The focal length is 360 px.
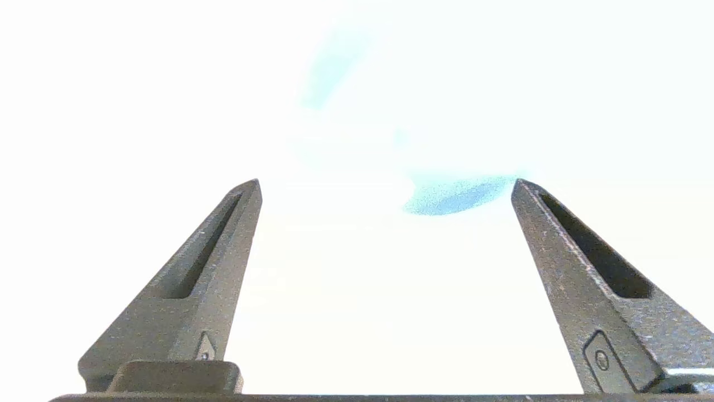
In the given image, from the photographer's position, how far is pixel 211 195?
0.175 meters

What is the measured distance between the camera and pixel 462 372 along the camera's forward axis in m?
0.268

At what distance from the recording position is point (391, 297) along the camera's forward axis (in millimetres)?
213

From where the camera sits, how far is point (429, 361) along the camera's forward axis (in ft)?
0.862
